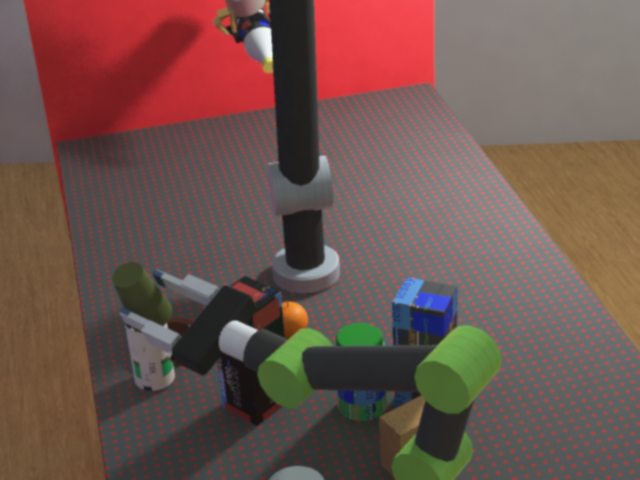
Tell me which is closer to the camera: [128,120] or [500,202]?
[500,202]

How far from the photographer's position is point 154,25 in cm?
255.2

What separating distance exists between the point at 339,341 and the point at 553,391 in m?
0.348

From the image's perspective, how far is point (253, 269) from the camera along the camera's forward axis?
218.0 centimetres

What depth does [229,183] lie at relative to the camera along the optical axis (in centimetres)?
244.2

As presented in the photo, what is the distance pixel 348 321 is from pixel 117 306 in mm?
402

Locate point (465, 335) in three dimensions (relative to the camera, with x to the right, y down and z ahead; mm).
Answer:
(169, 111, 1426)

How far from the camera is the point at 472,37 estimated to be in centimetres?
412.9

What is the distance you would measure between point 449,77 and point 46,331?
1.625m

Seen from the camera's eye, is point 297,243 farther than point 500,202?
No

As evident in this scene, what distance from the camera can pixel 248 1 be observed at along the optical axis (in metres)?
2.300

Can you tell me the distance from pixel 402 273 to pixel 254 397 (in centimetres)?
45.6

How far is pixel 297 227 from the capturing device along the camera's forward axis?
206.0 cm

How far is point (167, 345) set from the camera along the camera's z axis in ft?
5.409

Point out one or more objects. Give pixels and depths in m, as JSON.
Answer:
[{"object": "bottle", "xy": [256, 37], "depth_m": 2.367}]

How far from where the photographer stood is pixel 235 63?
8.665ft

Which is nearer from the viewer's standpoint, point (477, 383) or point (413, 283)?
point (477, 383)

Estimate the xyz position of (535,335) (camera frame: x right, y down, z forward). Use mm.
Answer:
(347, 154, 1975)
